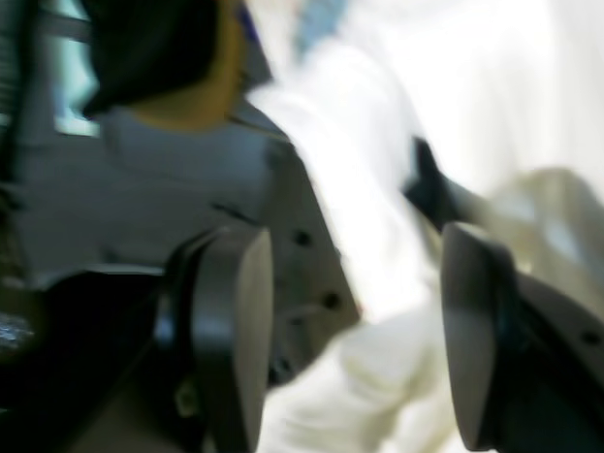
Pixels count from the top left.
- Could you figure out which of the surface at (537, 420) and the surface at (289, 32) is farther away? Reply in plain English.
- the surface at (289, 32)
